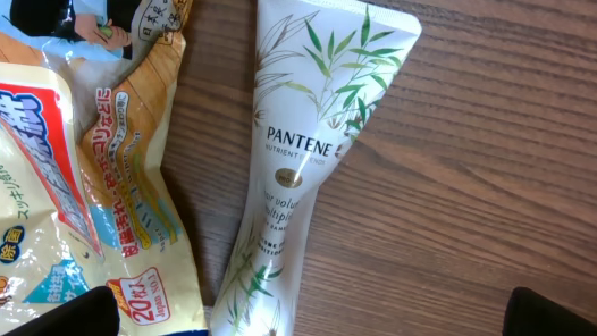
### How far do you reckon the surface at x=146, y=122 is from the surface at x=235, y=162? Measure in cm. Answer in a sentence.
It comes to 5.5 centimetres.

### I need the actual distance from the surface at x=83, y=144 to the surface at x=470, y=219, not the on-screen one. Measure in cm. Tell me briefly.
Roughly 21.7 centimetres.

### How far is the surface at x=83, y=144 from me, looking through this camera? Measure in cm. Tell me briefly.
15.1 centimetres, roughly.

### which of the surface at x=146, y=122 and the surface at x=235, y=162 does the camera see from farther away
Answer in a sentence.
The more distant is the surface at x=235, y=162.

